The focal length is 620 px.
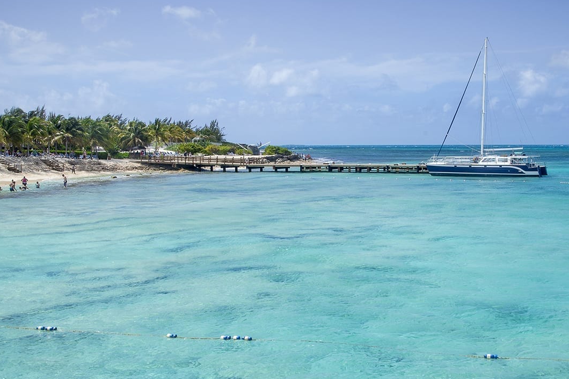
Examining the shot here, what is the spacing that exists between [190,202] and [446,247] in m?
26.6

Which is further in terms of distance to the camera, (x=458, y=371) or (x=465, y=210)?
(x=465, y=210)

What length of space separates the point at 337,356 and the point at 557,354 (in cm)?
438

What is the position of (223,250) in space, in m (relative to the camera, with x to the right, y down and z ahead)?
(-2.37, 2.48, 24.87)

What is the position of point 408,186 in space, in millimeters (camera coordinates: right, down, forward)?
(13077, -236, 64146)

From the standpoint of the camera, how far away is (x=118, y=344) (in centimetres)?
1289

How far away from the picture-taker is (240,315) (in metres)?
15.1

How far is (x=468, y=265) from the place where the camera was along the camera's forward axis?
21.1 m

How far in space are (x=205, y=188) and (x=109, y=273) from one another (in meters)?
43.3

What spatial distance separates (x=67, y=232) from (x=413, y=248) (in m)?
16.4

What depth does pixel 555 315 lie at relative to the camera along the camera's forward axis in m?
14.5

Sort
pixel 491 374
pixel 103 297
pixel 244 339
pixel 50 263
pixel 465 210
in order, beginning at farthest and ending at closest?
pixel 465 210 > pixel 50 263 > pixel 103 297 > pixel 244 339 > pixel 491 374

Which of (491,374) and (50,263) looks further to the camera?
(50,263)

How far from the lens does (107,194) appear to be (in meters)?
54.9

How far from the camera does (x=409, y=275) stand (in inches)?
770

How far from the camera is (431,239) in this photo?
2726cm

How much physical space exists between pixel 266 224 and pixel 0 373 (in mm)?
22308

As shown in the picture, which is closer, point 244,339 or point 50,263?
point 244,339

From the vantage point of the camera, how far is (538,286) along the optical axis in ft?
57.8

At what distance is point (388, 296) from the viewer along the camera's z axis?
16697 millimetres

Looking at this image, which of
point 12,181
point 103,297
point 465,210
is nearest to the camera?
point 103,297

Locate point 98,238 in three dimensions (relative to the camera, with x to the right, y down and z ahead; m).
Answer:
(-8.14, 2.25, 28.19)

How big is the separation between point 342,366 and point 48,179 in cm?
6923
